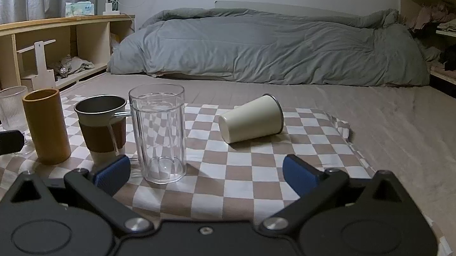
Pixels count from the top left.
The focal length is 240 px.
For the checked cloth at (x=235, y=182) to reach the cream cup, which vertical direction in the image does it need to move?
up

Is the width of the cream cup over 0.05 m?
Yep

